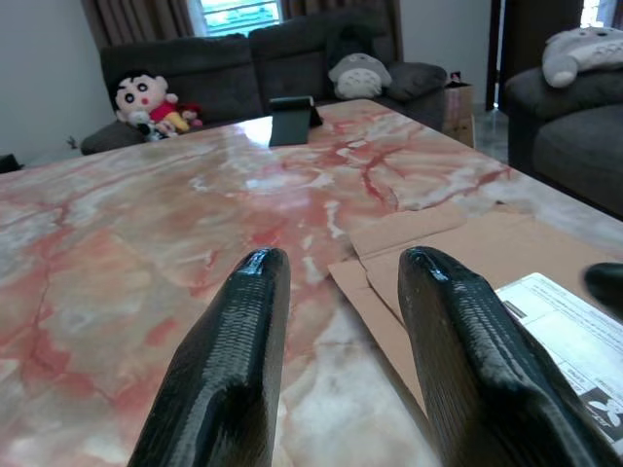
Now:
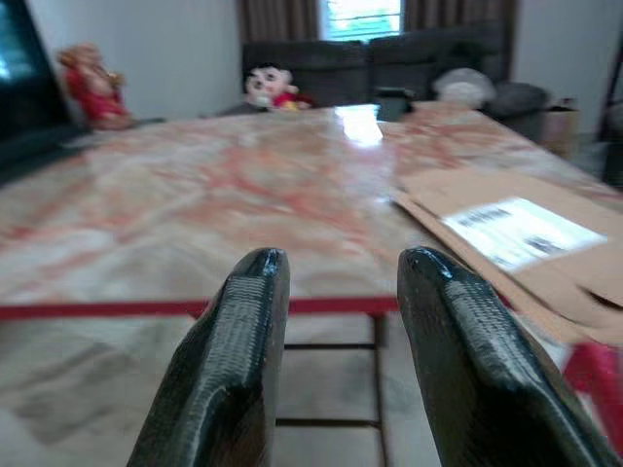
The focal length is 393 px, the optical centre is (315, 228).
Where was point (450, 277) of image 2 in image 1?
on the gripper
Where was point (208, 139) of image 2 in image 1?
[36, 210]
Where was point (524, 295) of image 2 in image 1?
out of view
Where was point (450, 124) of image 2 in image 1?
[372, 139]
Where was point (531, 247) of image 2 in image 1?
out of view
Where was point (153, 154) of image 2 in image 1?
out of view
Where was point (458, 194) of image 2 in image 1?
hidden
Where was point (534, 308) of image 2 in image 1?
out of view
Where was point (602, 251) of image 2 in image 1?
out of view
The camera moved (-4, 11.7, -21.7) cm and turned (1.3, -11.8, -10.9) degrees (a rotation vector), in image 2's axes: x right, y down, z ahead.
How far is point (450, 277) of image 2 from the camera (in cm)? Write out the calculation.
In image 1: it moves with the camera, so can't triangulate
Estimated depth ≈ 7.5 cm
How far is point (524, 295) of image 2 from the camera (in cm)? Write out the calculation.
In image 1: out of view, so can't triangulate
Estimated depth ≈ 28.0 cm
